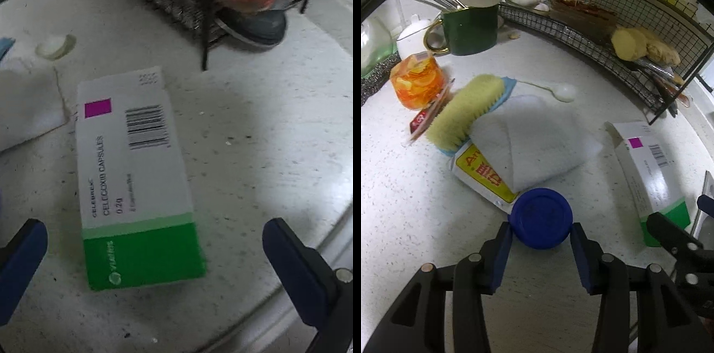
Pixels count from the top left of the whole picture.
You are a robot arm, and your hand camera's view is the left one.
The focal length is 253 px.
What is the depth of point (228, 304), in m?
0.115
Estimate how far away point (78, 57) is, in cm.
17.8
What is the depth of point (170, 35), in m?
0.181
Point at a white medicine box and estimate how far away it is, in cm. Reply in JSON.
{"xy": [133, 170], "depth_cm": 14.5}
